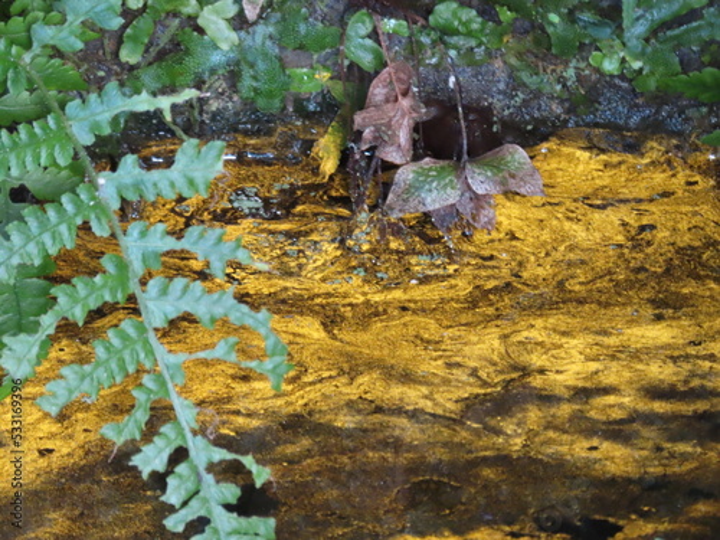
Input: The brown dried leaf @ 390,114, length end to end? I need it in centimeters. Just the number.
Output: 4.1
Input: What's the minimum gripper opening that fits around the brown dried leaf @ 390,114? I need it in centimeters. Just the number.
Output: 2.7
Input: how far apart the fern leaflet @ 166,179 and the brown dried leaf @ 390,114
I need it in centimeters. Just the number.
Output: 10.4
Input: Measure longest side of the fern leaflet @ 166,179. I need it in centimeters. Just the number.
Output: 4.7
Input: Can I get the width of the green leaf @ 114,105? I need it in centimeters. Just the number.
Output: 1.8
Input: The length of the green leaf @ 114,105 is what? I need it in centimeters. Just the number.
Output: 5.0
